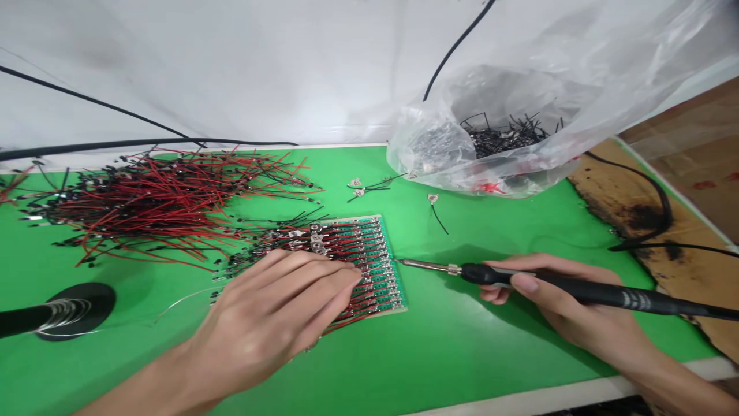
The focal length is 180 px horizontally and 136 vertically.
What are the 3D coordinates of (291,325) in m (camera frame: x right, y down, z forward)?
(-0.042, 0.086, 0.102)

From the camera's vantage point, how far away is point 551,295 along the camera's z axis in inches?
5.06

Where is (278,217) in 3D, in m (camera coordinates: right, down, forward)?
(-0.104, 0.014, 0.216)

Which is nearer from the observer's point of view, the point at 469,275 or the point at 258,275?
the point at 258,275

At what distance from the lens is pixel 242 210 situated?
0.22 meters

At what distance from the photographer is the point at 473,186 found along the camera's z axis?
0.21 metres

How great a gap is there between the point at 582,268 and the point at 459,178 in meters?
0.14

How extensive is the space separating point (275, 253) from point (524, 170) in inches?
9.96

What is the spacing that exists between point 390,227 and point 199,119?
302mm

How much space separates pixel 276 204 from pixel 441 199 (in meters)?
0.21

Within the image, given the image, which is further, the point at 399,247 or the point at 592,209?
the point at 592,209

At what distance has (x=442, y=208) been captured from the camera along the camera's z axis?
23.5 cm

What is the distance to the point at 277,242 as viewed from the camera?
7.45 inches

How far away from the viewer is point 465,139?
0.677 ft

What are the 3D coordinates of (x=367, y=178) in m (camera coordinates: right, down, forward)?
(0.001, -0.054, 0.246)

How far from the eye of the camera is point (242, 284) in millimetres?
122

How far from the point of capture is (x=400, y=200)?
23.7 cm

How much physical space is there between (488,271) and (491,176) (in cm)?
13.2

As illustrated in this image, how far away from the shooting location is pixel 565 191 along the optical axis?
0.26 m

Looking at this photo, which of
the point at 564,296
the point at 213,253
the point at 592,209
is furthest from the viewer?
the point at 592,209

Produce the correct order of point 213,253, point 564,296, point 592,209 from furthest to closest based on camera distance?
1. point 592,209
2. point 213,253
3. point 564,296

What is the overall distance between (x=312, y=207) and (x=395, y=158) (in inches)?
5.05
